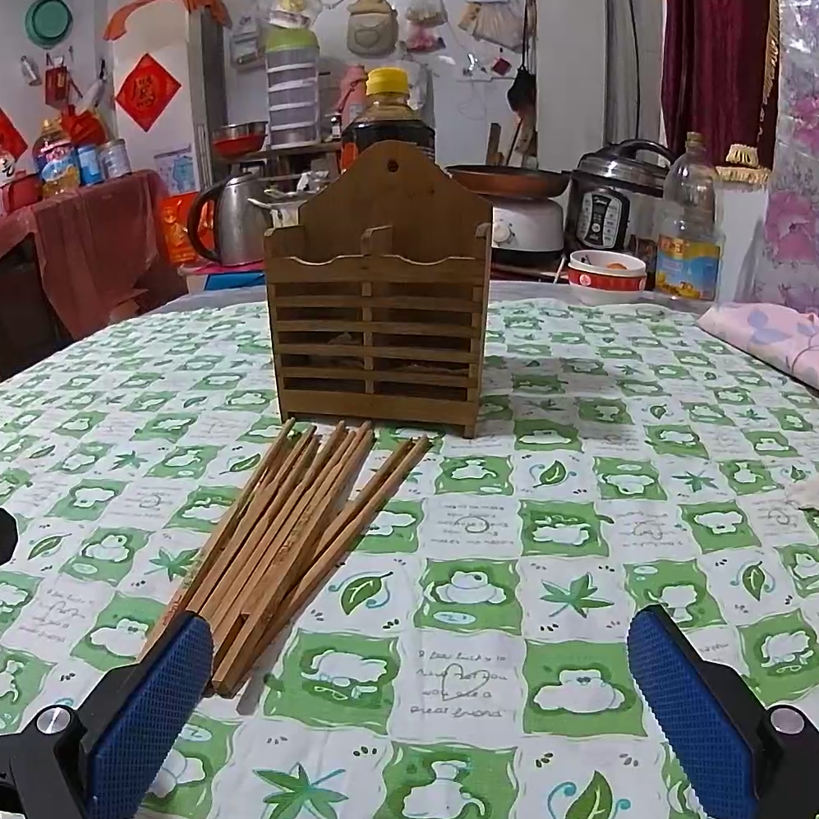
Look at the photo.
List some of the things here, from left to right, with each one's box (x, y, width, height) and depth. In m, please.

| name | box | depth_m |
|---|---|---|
| clear plastic bottle | [33, 117, 48, 82] | 1.219 |
| wooden chopstick | [142, 419, 152, 234] | 0.239 |
| stainless steel kettle | [186, 173, 83, 93] | 1.016 |
| wooden chopstick | [212, 426, 162, 270] | 0.226 |
| bottle with yellow cap | [341, 67, 94, 102] | 0.315 |
| brown frying pan | [447, 164, 122, 36] | 0.821 |
| white rice cooker | [487, 197, 77, 69] | 0.864 |
| white rice cooker | [566, 140, 108, 127] | 0.791 |
| red white bowl | [567, 250, 80, 54] | 0.647 |
| clear plastic bottle | [655, 132, 68, 169] | 0.632 |

